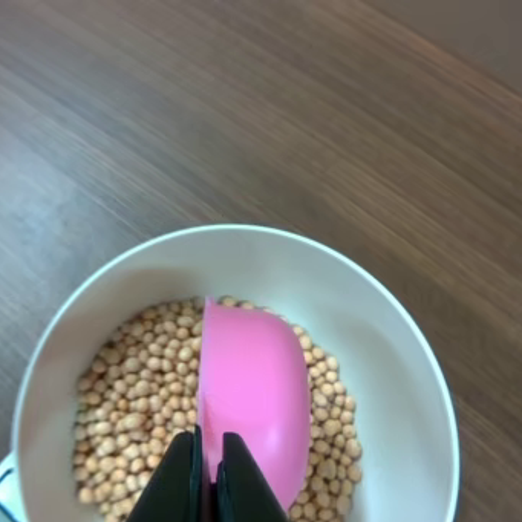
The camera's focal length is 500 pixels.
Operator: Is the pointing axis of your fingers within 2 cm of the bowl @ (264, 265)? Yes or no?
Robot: no
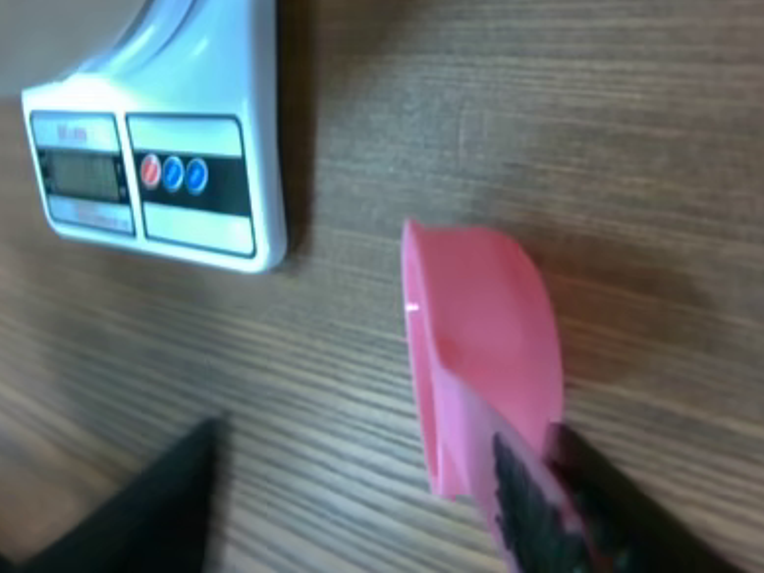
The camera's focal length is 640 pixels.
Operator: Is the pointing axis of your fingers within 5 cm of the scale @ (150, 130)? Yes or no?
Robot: no
